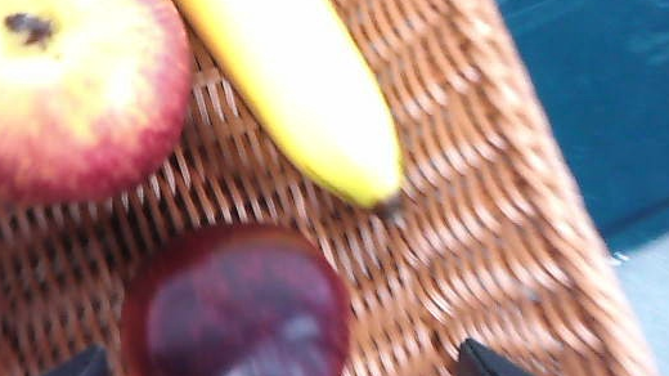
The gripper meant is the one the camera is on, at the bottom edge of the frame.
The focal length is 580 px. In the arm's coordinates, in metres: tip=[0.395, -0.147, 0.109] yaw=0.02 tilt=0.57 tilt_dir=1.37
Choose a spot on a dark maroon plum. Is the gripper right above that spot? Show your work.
Dark maroon plum: pixel (237, 334)
Where the gripper would land: (281, 356)
Gap right in the image ≈ -0.010 m
Gap up in the image ≈ 0.005 m
Image right, in the arm's axes = (cos(yaw), sin(yaw)) = (cos(0.02), sin(0.02)) = (1.000, 0.020)
Image up, in the arm's axes = (-sin(yaw), cos(yaw)) = (-0.020, 1.000)
Move = gap right · image right + gap up · image up = -0.010 · (1.000, 0.020) + 0.005 · (-0.020, 1.000) = (-0.010, 0.005) m
New position = tip + move = (0.395, -0.147) + (-0.010, 0.005) = (0.385, -0.142) m
Distance to move = √((-0.010)² + 0.005²) = 0.011 m
Lined up (within 0.02 m)? 0.011 < 0.02, so yes
